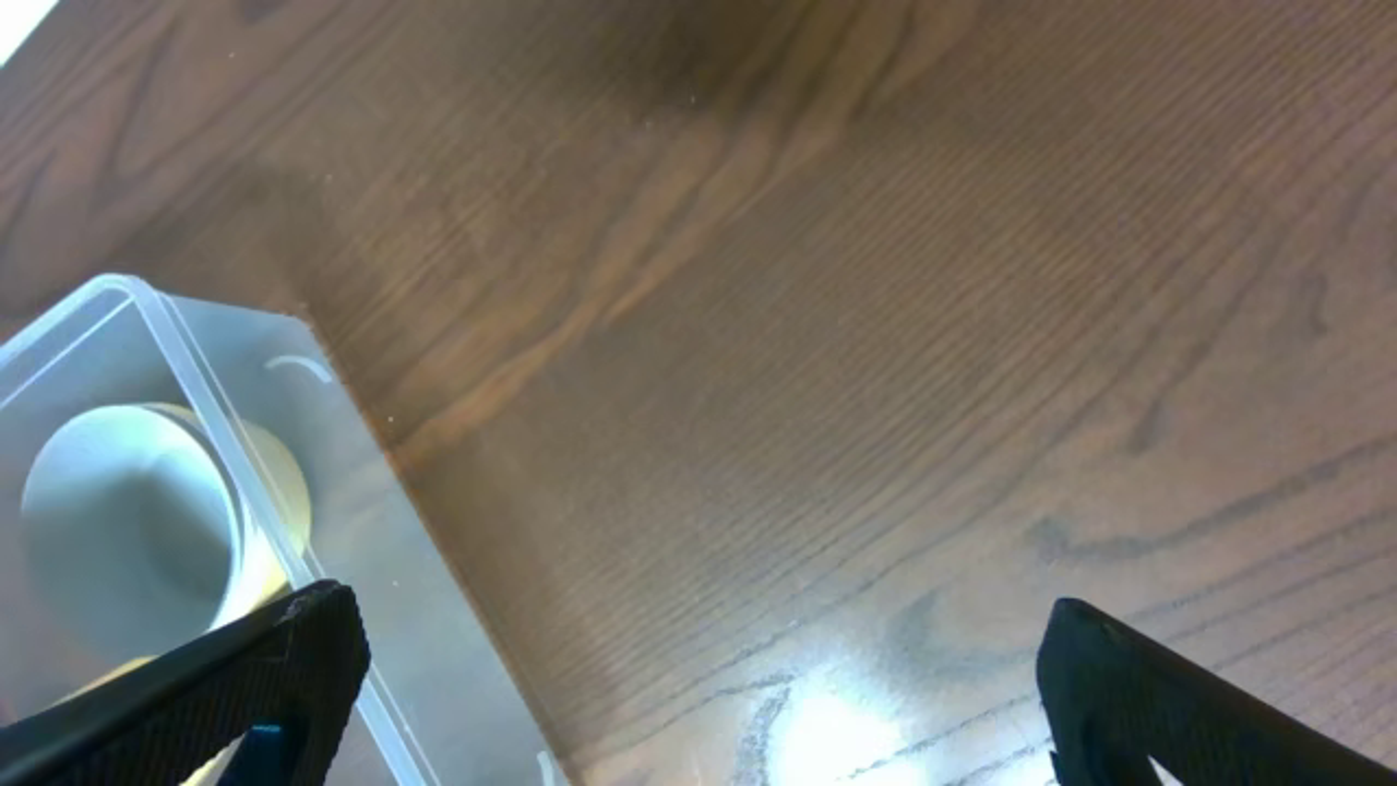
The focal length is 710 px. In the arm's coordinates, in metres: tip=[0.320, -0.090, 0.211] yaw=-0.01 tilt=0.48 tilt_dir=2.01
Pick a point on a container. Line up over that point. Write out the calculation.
Container: at (134, 346)
Going straight down, the gripper lands at: (807, 467)
Gap right in the image ≈ -0.294 m
Gap up in the image ≈ 0.053 m
Image right, in the arm's axes = (cos(yaw), sin(yaw)) = (cos(-0.01), sin(-0.01)) = (1.000, -0.010)
Image up, in the arm's axes = (-sin(yaw), cos(yaw)) = (0.010, 1.000)
Move = gap right · image right + gap up · image up = -0.294 · (1.000, -0.010) + 0.053 · (0.010, 1.000) = (-0.293, 0.056) m
New position = tip + move = (0.320, -0.090) + (-0.293, 0.056) = (0.027, -0.034) m
Length of the move = √((-0.293)² + 0.056²) = 0.298 m
Lined up already (within 0.02 m)? 0.298 ≥ 0.02, so no
